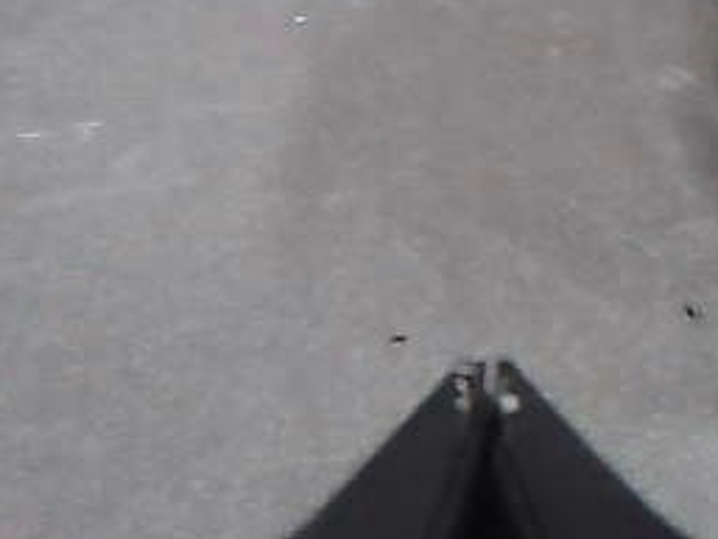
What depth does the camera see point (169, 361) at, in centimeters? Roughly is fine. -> I'd say 32 cm.
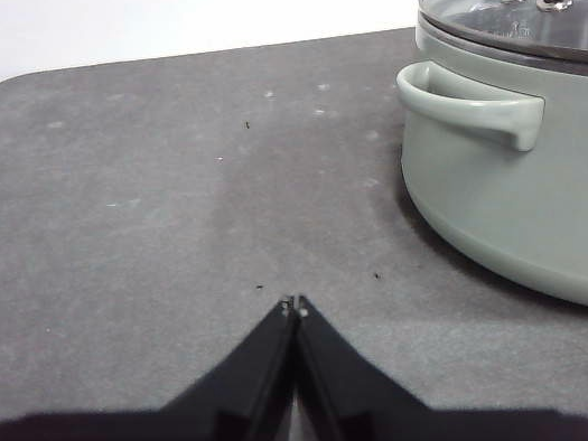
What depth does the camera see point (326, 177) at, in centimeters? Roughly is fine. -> I'd say 42 cm.
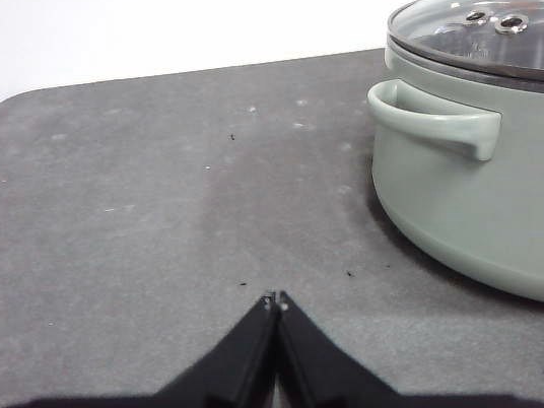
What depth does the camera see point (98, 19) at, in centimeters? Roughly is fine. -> I'd say 70 cm.
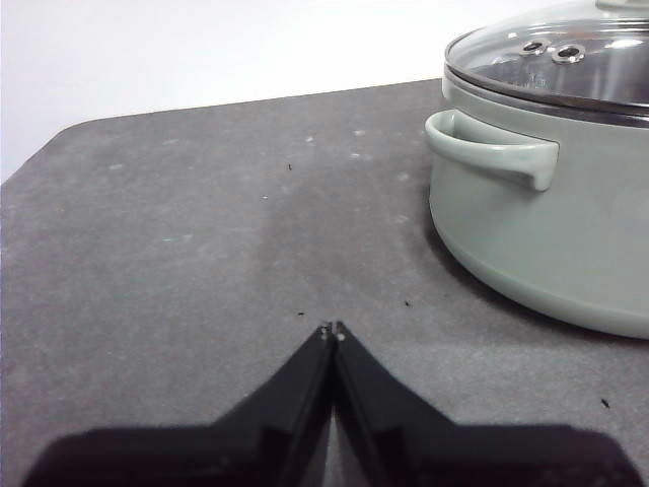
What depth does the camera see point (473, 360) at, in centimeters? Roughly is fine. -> I'd say 27 cm.
